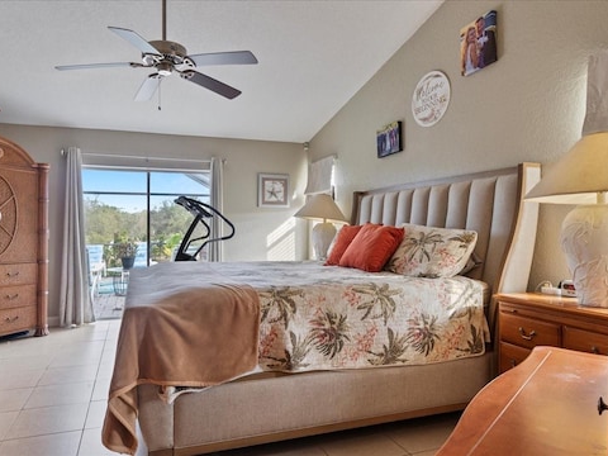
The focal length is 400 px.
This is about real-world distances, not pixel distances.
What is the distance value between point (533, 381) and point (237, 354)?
1.13m

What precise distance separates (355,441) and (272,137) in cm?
403

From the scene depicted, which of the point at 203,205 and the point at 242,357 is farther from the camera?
the point at 203,205

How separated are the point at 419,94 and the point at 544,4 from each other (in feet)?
3.60

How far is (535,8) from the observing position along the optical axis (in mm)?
2461

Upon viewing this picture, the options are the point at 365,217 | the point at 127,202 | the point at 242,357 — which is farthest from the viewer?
the point at 127,202

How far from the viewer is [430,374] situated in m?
2.15

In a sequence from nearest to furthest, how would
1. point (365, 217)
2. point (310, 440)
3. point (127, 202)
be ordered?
point (310, 440), point (365, 217), point (127, 202)

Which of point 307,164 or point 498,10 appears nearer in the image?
point 498,10

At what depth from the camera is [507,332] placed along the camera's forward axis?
2180mm

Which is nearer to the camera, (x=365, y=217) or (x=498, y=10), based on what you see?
(x=498, y=10)

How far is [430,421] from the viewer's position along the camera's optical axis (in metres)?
2.31

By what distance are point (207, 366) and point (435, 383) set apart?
1.24 meters

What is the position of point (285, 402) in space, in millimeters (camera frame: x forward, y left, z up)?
(1836, 89, -806)

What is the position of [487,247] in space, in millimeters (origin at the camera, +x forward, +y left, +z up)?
(2598, -1141, -124)

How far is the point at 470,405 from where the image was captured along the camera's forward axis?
2.58ft

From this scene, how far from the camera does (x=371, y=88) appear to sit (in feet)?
13.5

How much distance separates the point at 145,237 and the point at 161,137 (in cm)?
130

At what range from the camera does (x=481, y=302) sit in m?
2.36

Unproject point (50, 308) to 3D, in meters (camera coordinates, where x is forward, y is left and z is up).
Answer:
(4.35, 2.93, -0.93)

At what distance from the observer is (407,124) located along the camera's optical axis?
3574 millimetres

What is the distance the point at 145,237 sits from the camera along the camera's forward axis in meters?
4.99

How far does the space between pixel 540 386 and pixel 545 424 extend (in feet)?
0.61
